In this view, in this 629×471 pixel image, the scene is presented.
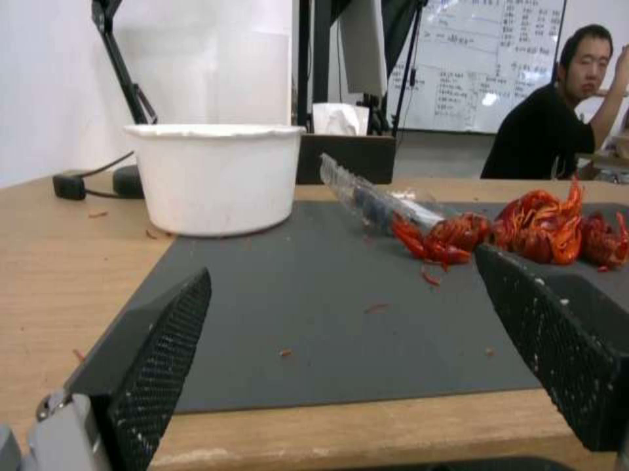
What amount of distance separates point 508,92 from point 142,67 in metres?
2.795

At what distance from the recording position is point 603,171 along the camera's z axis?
1467 mm

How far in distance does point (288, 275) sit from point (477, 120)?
2787mm

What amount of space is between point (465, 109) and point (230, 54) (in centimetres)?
240.2

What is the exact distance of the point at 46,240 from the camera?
13.40 inches

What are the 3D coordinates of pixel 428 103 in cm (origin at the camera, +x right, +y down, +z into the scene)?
(90.9, -81.9, 251.7)

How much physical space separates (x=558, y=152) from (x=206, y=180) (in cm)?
185.1

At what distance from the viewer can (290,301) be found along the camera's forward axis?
25.6 cm

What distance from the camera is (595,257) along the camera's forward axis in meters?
0.341

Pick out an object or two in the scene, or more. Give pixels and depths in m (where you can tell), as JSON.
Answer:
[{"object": "white bowl", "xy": [212, 176], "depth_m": 0.330}, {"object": "clear plastic box", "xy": [373, 195]}]

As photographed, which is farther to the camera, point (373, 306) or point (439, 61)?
point (439, 61)

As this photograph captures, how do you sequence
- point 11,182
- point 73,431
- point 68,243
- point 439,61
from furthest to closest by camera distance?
point 439,61 → point 11,182 → point 68,243 → point 73,431

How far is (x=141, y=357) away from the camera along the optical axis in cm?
7.5

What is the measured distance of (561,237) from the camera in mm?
352

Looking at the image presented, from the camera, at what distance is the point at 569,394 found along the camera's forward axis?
0.078m

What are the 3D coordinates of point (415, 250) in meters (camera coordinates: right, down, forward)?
(0.107, 0.008, 0.339)

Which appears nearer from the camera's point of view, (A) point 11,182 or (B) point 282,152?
(B) point 282,152

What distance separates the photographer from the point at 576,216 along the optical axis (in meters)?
0.378
